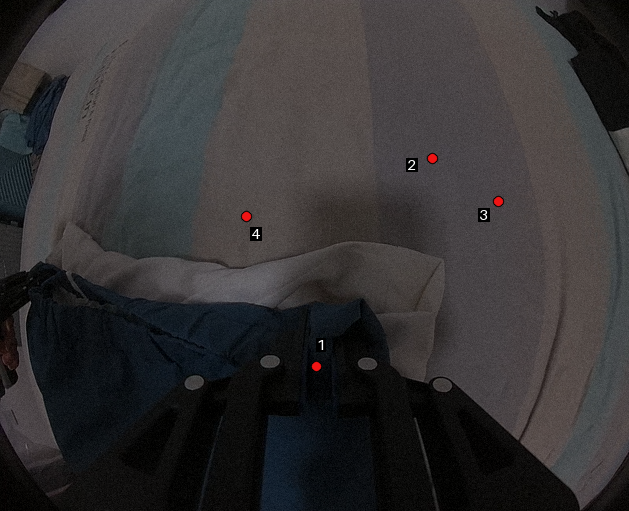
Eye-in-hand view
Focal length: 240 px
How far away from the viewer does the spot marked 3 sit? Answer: approx. 13.1 cm
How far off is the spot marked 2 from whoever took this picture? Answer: approx. 14.1 cm
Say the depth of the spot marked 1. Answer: approx. 8.5 cm
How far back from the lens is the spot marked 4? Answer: approx. 15.9 cm
